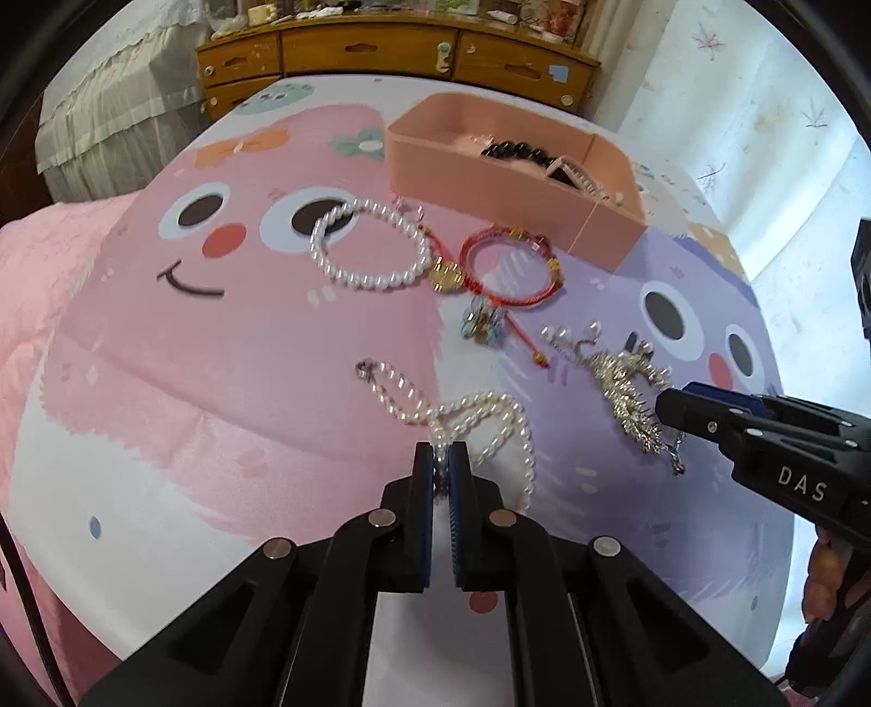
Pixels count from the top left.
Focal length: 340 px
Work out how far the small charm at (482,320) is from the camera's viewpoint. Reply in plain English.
The camera sees the small charm at (482,320) at a depth of 15.9 centimetres.
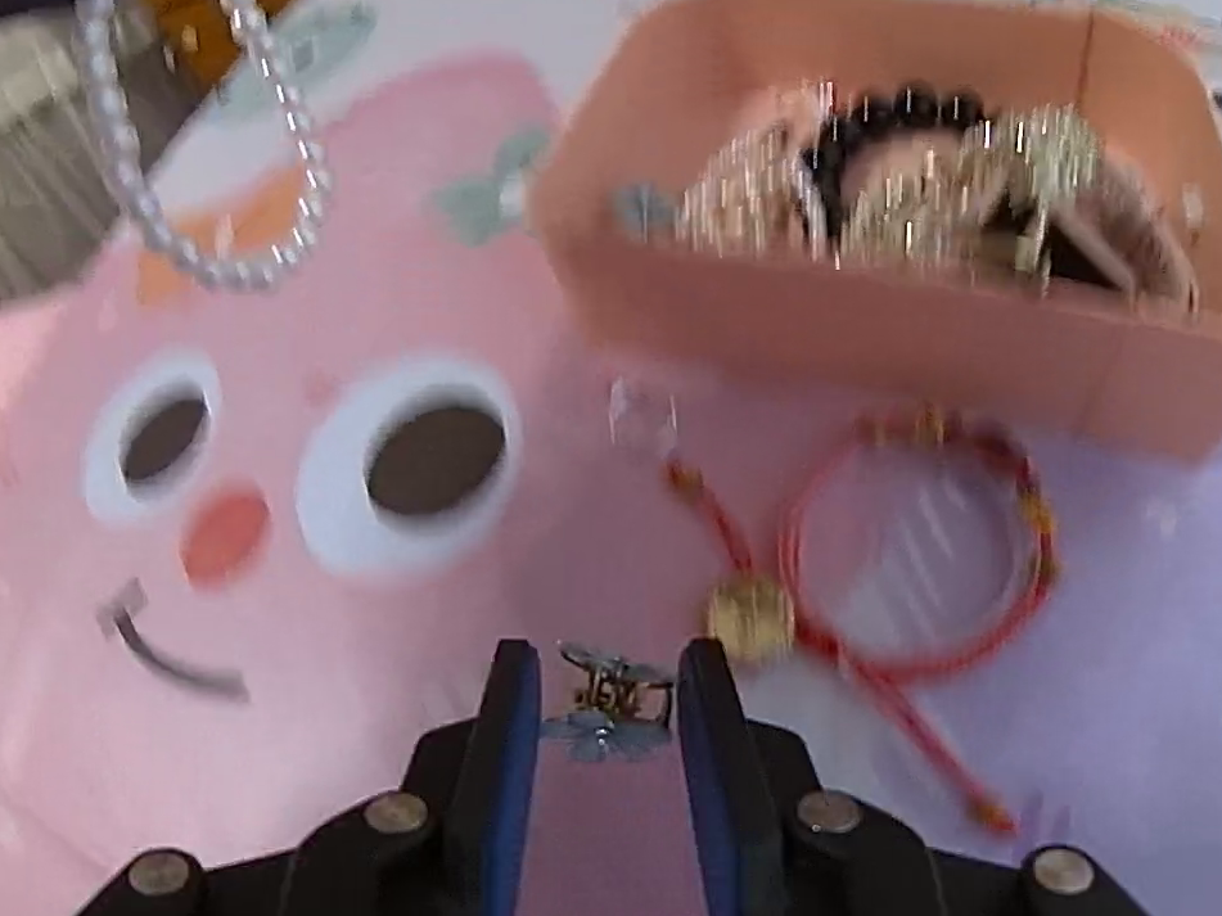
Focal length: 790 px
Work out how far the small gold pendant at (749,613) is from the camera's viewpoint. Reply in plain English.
The camera sees the small gold pendant at (749,613) at a depth of 16.3 centimetres.
